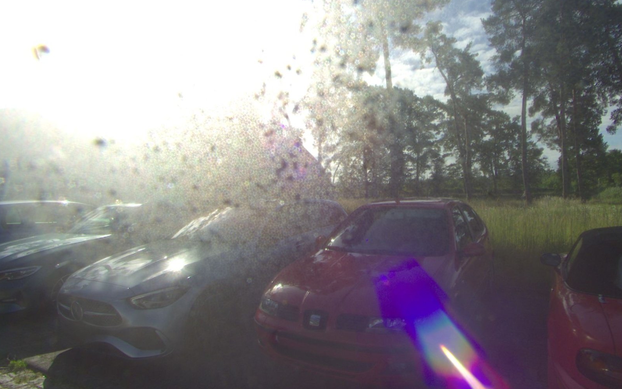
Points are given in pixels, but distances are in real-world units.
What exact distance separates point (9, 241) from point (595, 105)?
163 ft

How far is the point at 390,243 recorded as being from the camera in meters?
4.97

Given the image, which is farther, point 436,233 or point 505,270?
point 505,270

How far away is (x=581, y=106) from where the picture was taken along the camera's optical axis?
39785 mm

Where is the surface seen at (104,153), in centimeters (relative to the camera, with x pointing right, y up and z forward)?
(-1583, 300, 3063)

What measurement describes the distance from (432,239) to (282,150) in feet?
37.4

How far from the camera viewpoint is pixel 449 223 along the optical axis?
4478mm

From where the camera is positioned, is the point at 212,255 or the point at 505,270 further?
the point at 505,270

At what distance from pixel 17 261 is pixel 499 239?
818 centimetres

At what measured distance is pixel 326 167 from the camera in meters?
56.3

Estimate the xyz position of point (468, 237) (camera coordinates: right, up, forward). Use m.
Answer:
(1.72, -0.45, 4.08)

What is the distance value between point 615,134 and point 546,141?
526 inches

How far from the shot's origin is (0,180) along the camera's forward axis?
217 feet

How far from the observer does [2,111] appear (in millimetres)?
21870

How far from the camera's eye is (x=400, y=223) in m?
4.91

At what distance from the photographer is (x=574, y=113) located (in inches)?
1465

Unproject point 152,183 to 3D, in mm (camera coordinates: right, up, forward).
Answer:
(-25862, 1783, 64602)

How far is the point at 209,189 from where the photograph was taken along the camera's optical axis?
26248 millimetres

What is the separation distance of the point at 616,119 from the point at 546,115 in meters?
11.7

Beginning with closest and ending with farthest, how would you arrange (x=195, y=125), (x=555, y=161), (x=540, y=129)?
(x=195, y=125) < (x=555, y=161) < (x=540, y=129)

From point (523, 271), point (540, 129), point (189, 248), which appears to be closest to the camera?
point (189, 248)

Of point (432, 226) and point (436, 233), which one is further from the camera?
point (436, 233)

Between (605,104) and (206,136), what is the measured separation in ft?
117
